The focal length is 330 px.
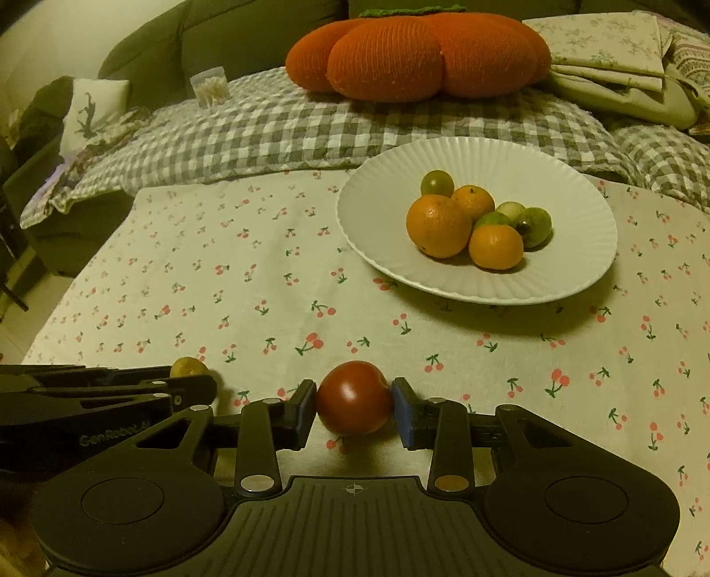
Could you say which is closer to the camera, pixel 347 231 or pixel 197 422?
pixel 197 422

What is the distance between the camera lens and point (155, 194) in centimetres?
41.2

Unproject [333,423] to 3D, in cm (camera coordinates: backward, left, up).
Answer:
(-13.1, 1.0, -4.8)

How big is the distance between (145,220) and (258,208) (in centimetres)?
20.5

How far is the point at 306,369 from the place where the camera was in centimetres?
20.0

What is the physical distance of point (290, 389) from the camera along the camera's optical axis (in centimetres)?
19.3

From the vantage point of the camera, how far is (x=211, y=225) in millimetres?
333

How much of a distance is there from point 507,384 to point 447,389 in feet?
0.114

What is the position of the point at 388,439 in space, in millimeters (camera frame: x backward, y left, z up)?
(-164, -17, -69)

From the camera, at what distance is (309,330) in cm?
21.8

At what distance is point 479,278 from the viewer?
0.192 m

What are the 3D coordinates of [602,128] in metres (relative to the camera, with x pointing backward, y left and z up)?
(-0.300, -0.327, 0.238)

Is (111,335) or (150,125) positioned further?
(150,125)

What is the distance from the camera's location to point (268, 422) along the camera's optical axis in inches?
3.28

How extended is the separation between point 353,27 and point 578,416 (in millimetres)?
446

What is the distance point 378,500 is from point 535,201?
271 millimetres

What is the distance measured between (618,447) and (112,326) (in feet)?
1.348

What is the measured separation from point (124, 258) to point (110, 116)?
3.251 feet

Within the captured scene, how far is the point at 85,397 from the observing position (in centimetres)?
8.8

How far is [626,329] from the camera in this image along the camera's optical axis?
17.0 centimetres

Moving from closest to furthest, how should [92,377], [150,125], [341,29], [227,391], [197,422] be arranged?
[197,422]
[92,377]
[227,391]
[341,29]
[150,125]

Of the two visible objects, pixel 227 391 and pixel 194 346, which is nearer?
pixel 227 391

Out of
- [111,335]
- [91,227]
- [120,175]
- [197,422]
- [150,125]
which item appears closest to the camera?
[197,422]
